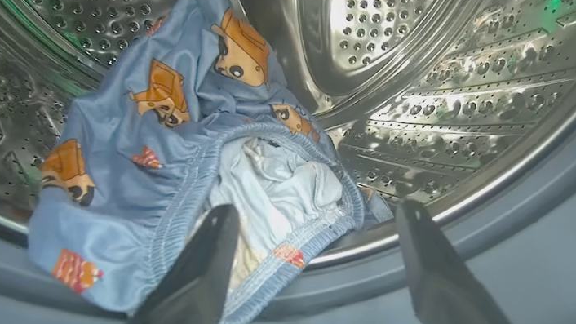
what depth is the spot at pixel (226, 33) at 9.9 in.
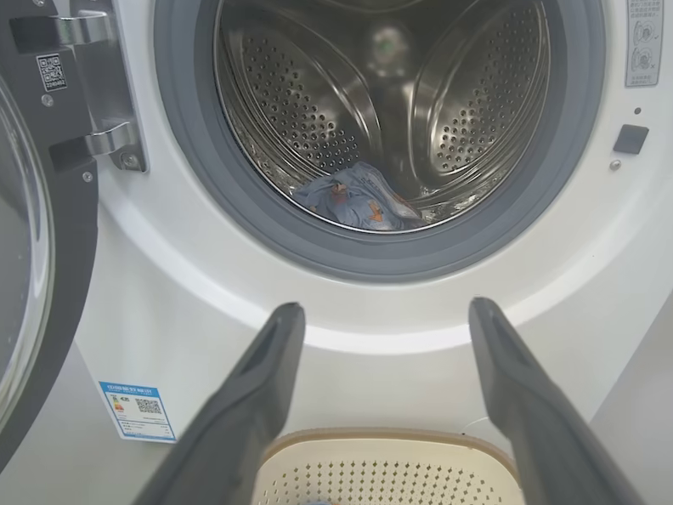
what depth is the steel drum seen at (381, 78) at 23.8 in.
